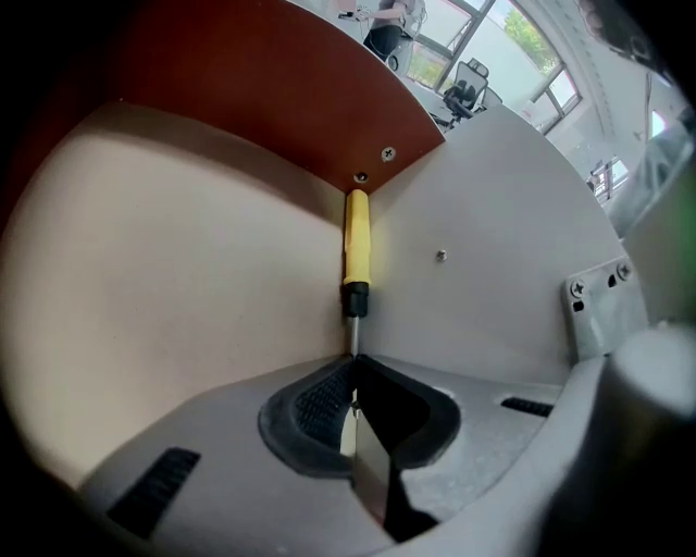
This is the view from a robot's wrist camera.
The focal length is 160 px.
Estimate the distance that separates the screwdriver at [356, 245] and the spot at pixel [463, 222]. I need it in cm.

about 8.1 cm

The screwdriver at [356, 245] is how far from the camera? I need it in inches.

about 5.3 in

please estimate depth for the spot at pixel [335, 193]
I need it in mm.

about 147 mm

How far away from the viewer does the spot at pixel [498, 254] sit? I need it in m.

about 0.064 m

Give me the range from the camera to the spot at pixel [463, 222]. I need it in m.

about 0.081 m

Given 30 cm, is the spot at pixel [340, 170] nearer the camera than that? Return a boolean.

true

